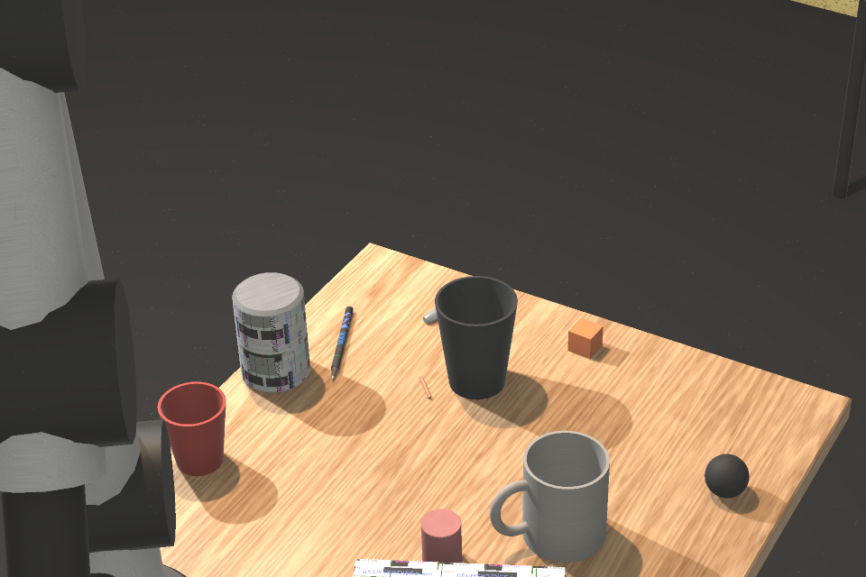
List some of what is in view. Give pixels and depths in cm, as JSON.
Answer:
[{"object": "can", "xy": [271, 332], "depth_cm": 176.0}, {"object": "mug", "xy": [558, 509], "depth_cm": 156.6}]

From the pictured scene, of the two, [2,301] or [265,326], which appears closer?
[2,301]

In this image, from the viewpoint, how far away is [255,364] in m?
1.790

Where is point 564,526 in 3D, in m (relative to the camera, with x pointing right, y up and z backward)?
(0.121, -0.219, -1.577)

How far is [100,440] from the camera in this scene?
1.067m

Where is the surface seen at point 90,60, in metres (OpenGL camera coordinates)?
(-0.780, 0.519, -3.903)

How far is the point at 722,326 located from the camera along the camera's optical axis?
120.66 inches

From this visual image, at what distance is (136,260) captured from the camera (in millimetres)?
3274

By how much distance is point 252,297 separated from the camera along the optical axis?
1767 millimetres

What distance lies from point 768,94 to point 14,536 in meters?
2.868

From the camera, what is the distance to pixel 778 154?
3.516 meters

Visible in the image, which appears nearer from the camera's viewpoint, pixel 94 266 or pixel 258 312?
pixel 94 266

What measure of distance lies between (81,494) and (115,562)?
13.76 inches

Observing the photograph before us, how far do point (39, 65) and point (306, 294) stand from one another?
7.059 ft

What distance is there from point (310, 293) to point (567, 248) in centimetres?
50.1

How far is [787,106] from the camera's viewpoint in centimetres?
366.6

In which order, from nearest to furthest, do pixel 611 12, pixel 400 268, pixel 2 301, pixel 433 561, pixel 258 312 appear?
pixel 2 301, pixel 433 561, pixel 258 312, pixel 400 268, pixel 611 12

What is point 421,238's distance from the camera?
3.308 meters
